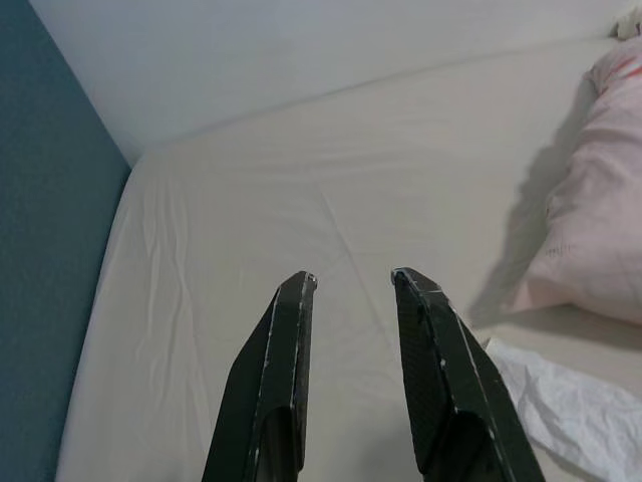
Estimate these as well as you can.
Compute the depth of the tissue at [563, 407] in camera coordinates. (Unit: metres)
approx. 0.374 m
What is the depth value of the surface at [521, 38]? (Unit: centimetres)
approx. 87.7 cm
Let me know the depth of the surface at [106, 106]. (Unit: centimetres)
approx. 81.8 cm
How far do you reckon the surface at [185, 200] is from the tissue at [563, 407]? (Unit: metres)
approx. 0.646 m
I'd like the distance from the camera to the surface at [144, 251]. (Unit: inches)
approx. 26.5 in
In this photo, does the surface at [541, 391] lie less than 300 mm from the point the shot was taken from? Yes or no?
no
